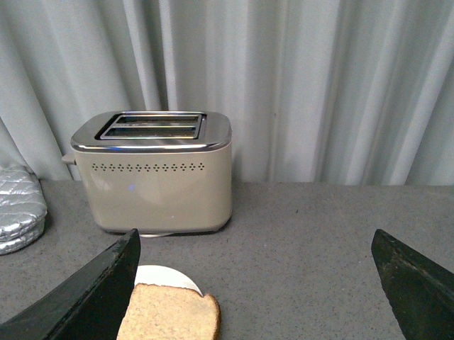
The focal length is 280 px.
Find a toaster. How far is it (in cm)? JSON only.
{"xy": [154, 168], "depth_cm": 42.1}
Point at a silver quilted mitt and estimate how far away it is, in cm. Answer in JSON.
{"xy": [23, 203], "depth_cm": 51.9}
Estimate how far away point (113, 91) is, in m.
0.559
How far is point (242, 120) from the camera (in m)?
0.597
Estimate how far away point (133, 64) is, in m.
0.554
